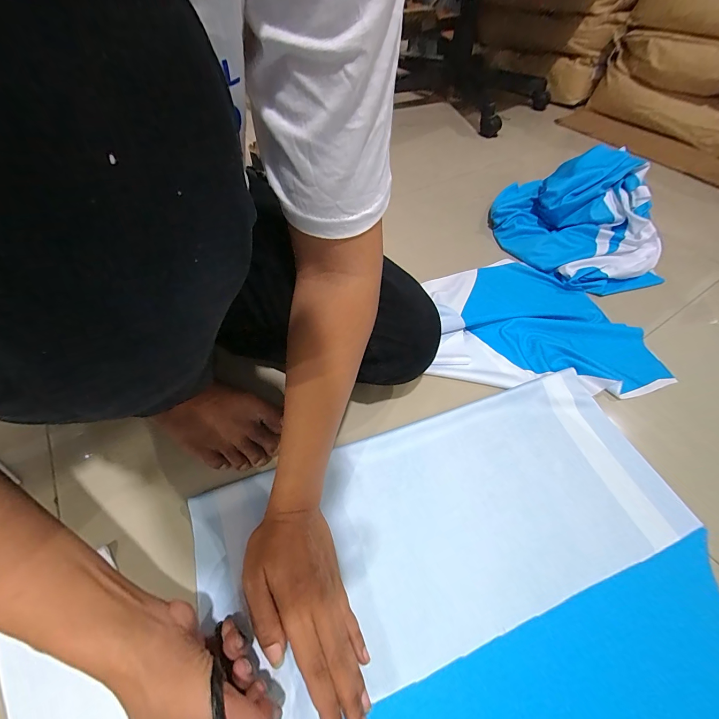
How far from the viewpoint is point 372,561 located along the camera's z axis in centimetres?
36.8

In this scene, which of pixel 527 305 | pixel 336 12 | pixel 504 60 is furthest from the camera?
pixel 504 60

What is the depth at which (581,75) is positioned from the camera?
105.3 cm

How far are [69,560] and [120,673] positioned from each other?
0.09m

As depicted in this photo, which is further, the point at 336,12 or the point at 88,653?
the point at 88,653

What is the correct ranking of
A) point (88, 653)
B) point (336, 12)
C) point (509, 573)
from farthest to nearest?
point (509, 573) > point (88, 653) > point (336, 12)

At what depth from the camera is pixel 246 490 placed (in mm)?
404

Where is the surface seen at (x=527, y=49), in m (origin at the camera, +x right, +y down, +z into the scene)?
(0.574, -1.058, 1.138)

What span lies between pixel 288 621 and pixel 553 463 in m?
0.36

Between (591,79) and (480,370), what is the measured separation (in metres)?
1.16

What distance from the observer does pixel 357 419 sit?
0.48 m

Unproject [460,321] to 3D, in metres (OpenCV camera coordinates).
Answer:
(0.166, -0.062, 0.551)

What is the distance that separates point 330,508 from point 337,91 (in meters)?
0.39

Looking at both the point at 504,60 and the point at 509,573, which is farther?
the point at 504,60

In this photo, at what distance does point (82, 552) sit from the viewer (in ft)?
0.85

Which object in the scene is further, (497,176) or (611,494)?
(497,176)

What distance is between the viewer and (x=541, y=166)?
112.2 centimetres

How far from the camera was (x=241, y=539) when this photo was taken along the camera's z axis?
0.38 m

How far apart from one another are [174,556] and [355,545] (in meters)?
0.20

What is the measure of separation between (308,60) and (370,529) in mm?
420

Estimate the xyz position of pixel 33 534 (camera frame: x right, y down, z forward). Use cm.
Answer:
(-24.1, 12.9, 24.7)

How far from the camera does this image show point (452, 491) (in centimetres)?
42.0

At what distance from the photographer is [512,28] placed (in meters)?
1.16
